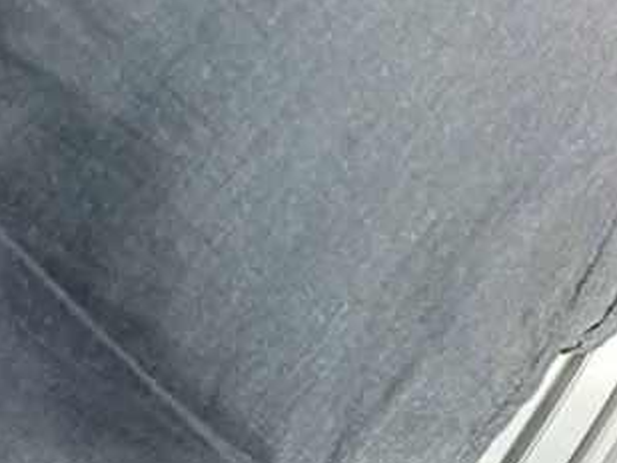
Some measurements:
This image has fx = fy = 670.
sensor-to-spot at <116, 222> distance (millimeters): 135
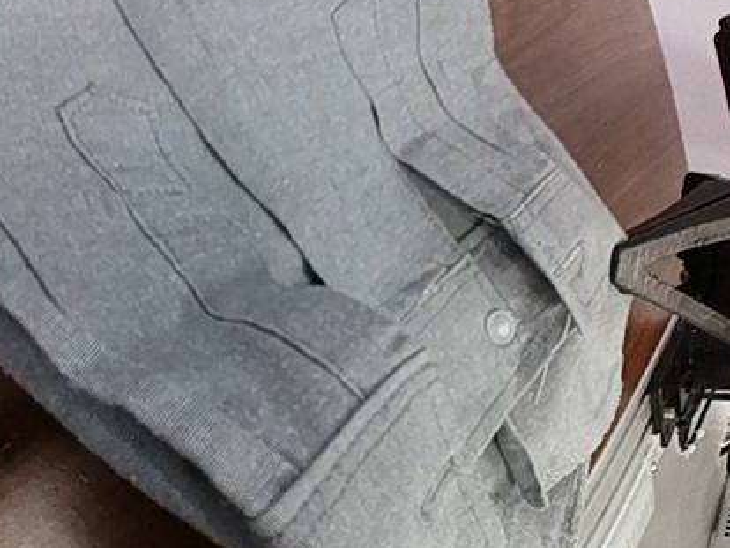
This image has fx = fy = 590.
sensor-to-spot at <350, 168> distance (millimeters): 186
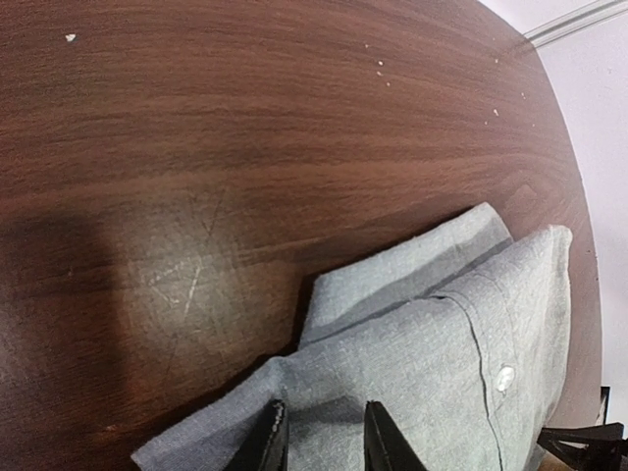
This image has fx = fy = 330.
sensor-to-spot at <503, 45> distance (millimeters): 295
